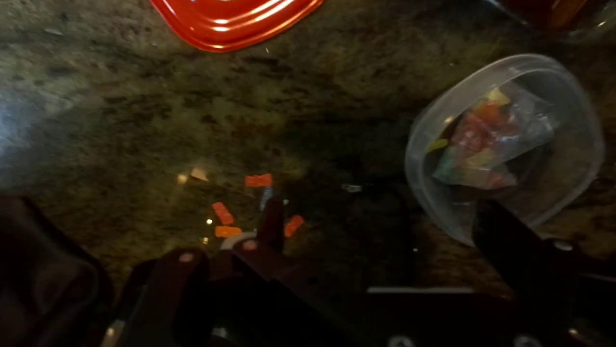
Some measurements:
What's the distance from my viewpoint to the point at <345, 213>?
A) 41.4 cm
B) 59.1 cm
A) 41.4 cm
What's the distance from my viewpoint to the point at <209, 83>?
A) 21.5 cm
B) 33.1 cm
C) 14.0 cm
B) 33.1 cm
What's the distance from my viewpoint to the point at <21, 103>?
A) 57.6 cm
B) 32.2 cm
B) 32.2 cm
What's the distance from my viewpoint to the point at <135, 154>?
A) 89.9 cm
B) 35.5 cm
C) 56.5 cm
B) 35.5 cm
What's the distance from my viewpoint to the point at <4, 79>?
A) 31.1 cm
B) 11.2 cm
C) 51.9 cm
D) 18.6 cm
A) 31.1 cm
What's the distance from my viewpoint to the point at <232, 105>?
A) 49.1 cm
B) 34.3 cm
B) 34.3 cm
